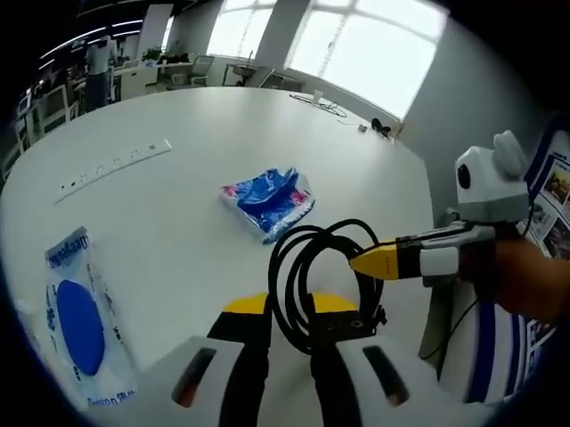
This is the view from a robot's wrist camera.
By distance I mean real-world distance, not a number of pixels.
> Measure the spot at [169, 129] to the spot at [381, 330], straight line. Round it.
Around 23 inches
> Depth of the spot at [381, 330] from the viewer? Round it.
Around 7 inches
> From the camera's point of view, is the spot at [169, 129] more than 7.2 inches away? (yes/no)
Yes
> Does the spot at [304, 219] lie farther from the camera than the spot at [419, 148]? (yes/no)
No
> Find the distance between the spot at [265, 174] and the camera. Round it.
Around 13 inches
